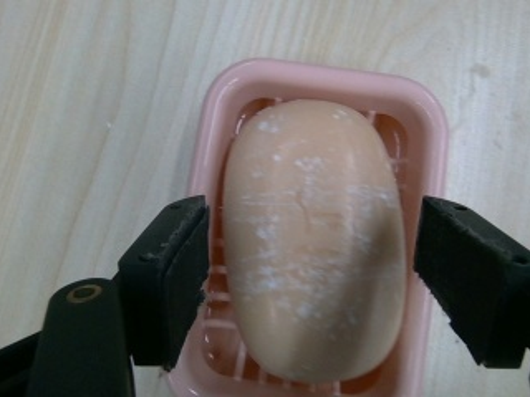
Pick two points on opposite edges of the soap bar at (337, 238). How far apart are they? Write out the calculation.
True size ≈ 5.5 cm
Endpoints: (224, 248), (402, 233)
Apparent size = √((402 − 224)² + (248 − 233)²) = 179 px
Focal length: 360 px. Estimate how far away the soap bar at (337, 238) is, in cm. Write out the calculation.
Distance from the camera = focal length × true size / apparent size = 360 × 5.5 / 179 = 11.1 cm
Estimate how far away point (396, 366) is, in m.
0.116
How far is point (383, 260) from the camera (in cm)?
10.7
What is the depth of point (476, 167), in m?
0.153
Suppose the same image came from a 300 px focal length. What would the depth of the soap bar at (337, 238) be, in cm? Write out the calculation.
Distance from the camera = focal length × true size / apparent size = 300 × 5.5 / 179 = 9.2 cm
